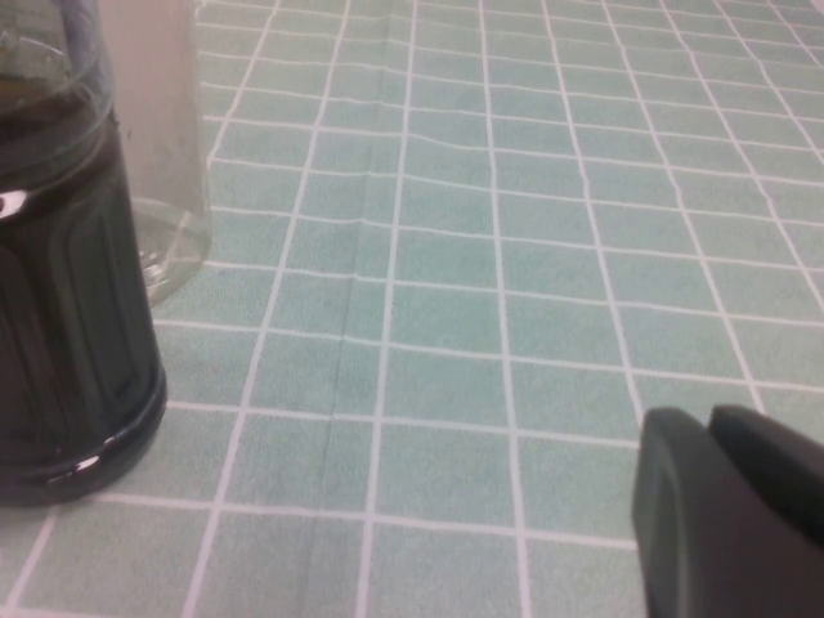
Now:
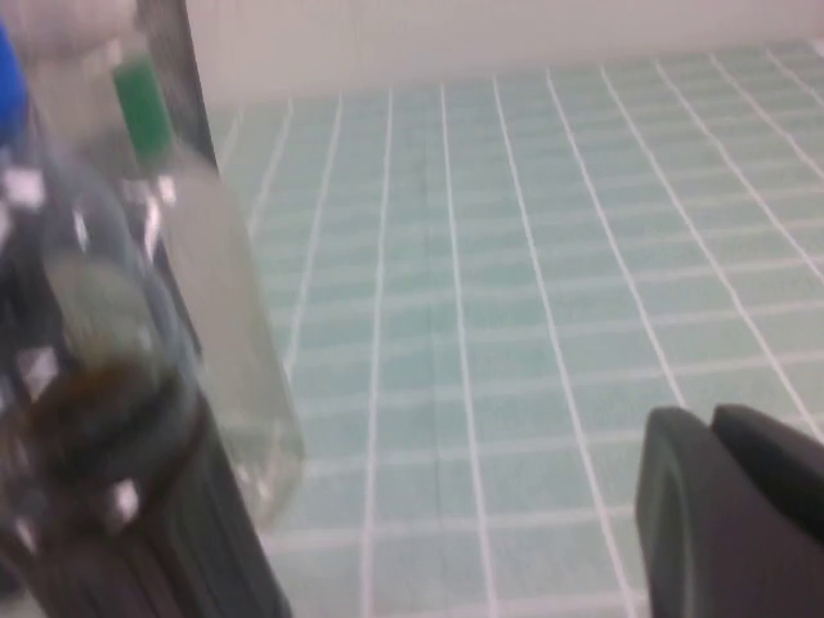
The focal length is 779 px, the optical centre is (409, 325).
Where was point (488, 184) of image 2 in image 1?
[454, 45]
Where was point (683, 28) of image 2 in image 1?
out of view
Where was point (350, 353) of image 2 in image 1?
[278, 166]
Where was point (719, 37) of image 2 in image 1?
out of view
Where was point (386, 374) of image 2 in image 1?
[313, 194]
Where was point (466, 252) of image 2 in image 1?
[419, 102]
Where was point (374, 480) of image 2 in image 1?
[280, 288]
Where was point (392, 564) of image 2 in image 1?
[284, 366]
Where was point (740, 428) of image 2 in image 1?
on the gripper
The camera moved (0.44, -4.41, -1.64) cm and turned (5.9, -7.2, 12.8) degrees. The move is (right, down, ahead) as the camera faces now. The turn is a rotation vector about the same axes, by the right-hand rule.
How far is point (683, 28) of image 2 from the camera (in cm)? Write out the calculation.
In image 1: out of view, so can't triangulate
Depth ~ 68.6 cm
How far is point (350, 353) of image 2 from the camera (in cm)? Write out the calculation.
In image 1: (278, 166)
Lens distortion: small
With the camera's turn undone = (278, 166) rotated by (-5.9, 7.2, -12.8) degrees = (355, 270)
Shift in y = 270 - 353 = -83 px
Pixels from centre = 270 - 325 = -55 px
Depth = (focal length * move down - pixels from centre * move ahead) / shift = (779 * (-4.41) - (-55) * (-1.64)) / (-83) = (-3435.39 - 90.2) / (-83) = -3525.59 / (-83) = 42.5 cm
